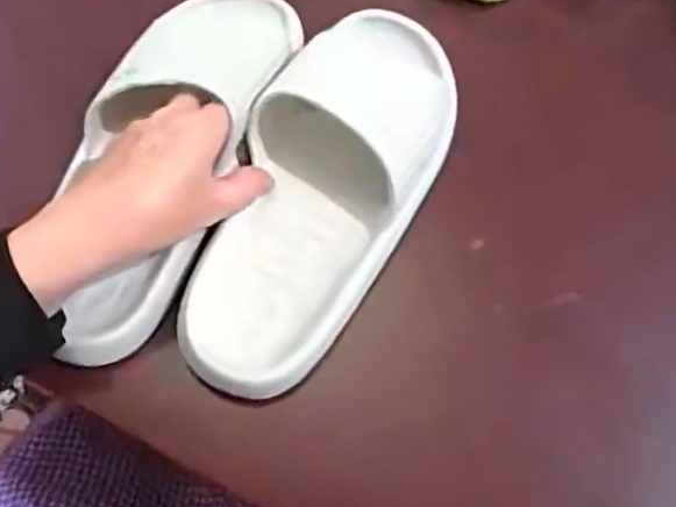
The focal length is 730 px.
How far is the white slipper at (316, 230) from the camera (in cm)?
46.6
